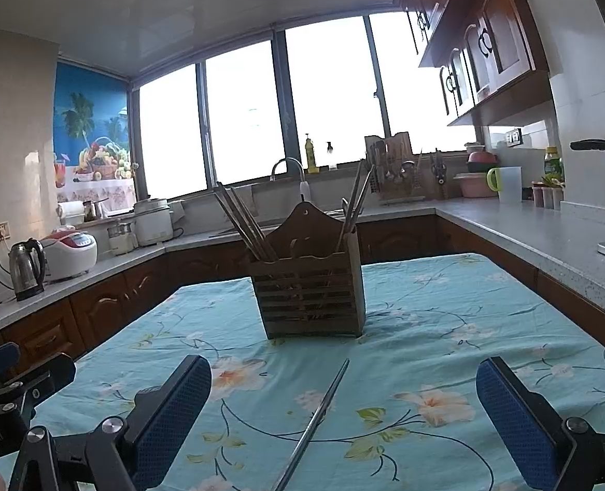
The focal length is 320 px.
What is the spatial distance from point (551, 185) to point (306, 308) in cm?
95.8

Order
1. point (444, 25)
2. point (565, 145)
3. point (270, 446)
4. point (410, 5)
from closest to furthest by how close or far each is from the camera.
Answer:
1. point (270, 446)
2. point (565, 145)
3. point (444, 25)
4. point (410, 5)

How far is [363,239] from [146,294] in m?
1.12

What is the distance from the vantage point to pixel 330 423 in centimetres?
25.2

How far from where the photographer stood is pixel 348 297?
41.1cm

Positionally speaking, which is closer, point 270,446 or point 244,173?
point 270,446

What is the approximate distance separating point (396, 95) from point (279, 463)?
2235 mm

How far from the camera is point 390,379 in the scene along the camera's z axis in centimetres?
29.8

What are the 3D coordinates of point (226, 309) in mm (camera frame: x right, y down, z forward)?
(-153, 126, 619)

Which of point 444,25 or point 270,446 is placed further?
point 444,25

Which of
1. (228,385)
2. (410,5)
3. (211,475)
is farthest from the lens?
(410,5)

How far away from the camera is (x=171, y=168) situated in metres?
2.39

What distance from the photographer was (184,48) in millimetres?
2104

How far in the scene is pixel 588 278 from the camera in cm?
28.8

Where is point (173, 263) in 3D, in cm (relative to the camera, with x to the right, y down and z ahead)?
(-72.5, 9.1, 168.7)

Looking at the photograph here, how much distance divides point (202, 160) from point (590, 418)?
2519 millimetres

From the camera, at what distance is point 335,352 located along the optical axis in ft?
1.26

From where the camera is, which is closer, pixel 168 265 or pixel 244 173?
pixel 168 265

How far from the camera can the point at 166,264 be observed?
1695 mm

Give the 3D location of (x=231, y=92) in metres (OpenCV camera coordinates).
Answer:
(-0.568, -1.164, 2.211)

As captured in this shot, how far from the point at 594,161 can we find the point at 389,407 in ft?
2.65

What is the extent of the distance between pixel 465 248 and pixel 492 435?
84.2cm

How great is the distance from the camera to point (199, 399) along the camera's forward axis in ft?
0.31
